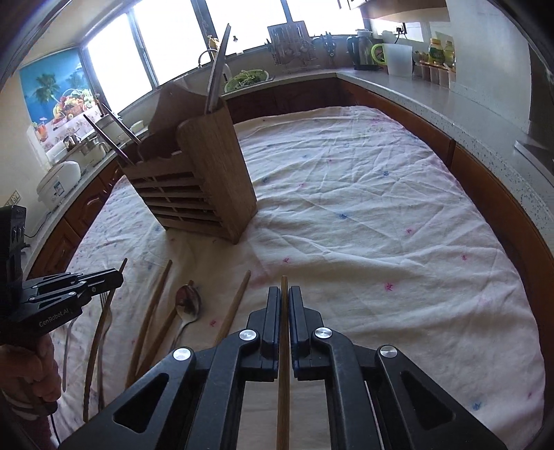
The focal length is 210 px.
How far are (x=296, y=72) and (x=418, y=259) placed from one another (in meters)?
1.416

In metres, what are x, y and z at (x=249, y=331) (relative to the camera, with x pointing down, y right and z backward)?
(0.036, -0.012, -0.075)

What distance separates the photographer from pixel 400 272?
16.1 cm

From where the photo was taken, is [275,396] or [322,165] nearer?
[275,396]

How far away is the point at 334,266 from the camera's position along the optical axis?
0.184 meters

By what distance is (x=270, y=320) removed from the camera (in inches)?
3.28

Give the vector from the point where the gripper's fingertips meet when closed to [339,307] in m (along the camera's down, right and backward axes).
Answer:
(0.019, 0.045, -0.030)

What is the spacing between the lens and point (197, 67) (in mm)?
1275

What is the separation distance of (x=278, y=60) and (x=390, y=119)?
1.209 meters

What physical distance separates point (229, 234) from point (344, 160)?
0.660 ft

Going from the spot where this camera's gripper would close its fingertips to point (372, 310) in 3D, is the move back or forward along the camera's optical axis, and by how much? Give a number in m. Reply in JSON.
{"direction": "forward", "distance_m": 0.020}

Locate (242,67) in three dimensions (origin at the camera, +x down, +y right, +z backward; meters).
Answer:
(-1.284, -0.291, -1.213)

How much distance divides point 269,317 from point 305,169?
0.842 feet

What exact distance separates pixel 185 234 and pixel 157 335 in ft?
0.460

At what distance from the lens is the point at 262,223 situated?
0.245 meters

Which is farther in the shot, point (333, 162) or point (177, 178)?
point (333, 162)

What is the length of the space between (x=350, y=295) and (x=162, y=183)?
214mm

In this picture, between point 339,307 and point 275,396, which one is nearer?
point 275,396

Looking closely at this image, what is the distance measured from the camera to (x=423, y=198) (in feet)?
0.684

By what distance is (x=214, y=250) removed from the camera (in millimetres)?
234

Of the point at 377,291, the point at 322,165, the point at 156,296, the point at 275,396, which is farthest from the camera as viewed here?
the point at 322,165

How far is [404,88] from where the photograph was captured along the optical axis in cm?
42.9

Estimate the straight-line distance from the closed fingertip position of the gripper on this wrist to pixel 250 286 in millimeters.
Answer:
70

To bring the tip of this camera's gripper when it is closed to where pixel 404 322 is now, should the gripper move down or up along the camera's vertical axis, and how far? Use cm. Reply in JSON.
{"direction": "down", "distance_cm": 2.8}

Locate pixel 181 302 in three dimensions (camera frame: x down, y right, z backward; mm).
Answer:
(60, -92, -175)

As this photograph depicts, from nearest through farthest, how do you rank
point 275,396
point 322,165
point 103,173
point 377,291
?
point 275,396, point 377,291, point 322,165, point 103,173

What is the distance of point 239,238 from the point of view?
0.238m
